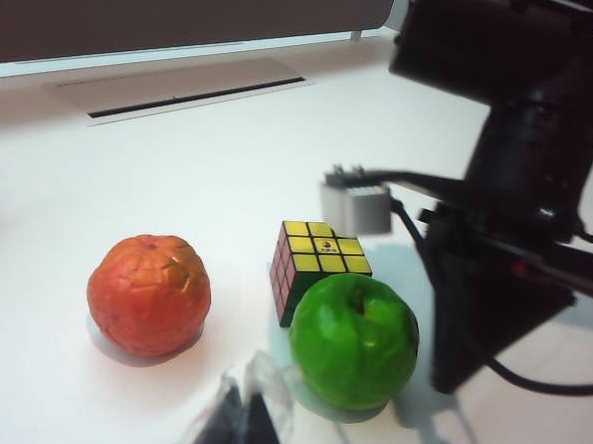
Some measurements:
Q1. In Hebrew reading order, which of the cube @ 311,252 or the fruit @ 148,290 would be read first?
A1. the cube

Q2. Suppose the fruit @ 148,290 gets towed away from the cube @ 311,252. Which side of the fruit @ 148,290 is at the front, right or left?
A2. left

